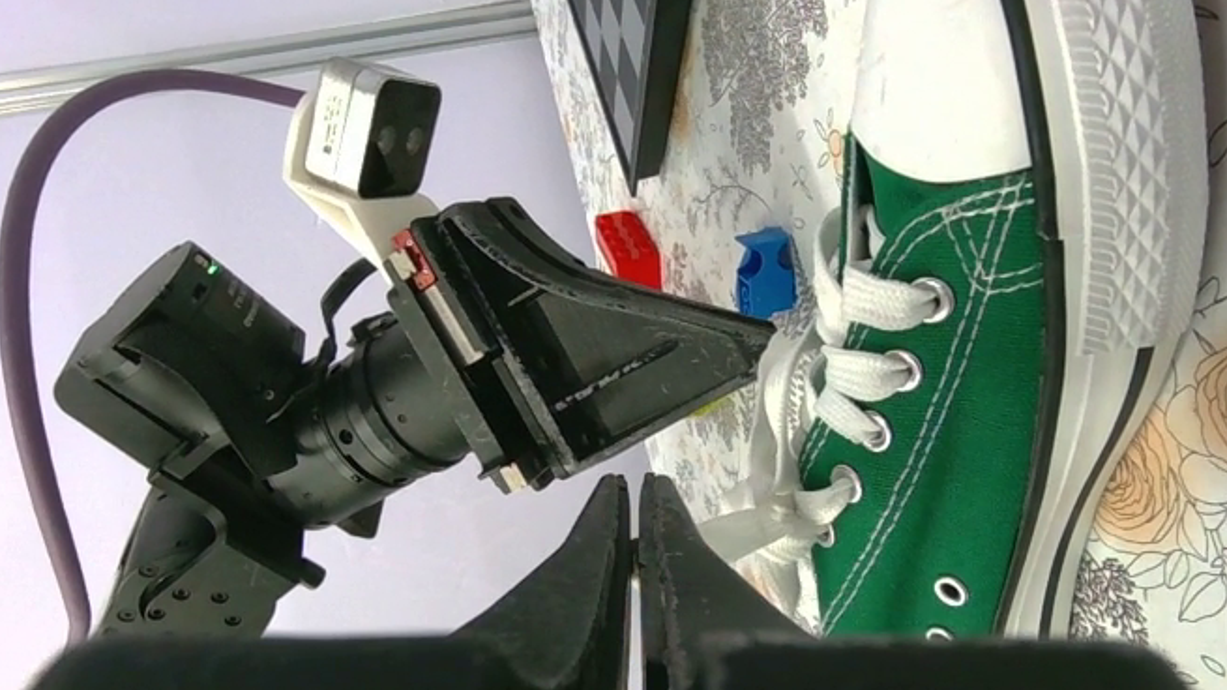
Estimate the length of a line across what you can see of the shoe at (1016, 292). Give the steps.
Physical size ~ 7.8 cm
Edges: (821, 232), (1177, 342)
Size in pixels = sqrt((1177 - 821)**2 + (342 - 232)**2) = 373 px
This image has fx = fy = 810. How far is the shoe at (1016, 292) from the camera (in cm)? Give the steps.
Distance = focal length * physical size / size in pixels = 810 * 7.8 / 373 = 16.9 cm
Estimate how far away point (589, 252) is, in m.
0.906
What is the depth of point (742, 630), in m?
0.079
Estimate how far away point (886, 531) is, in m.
0.190
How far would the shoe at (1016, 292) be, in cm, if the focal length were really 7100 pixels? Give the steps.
Distance = focal length * physical size / size in pixels = 7100 * 7.8 / 373 = 148.5 cm
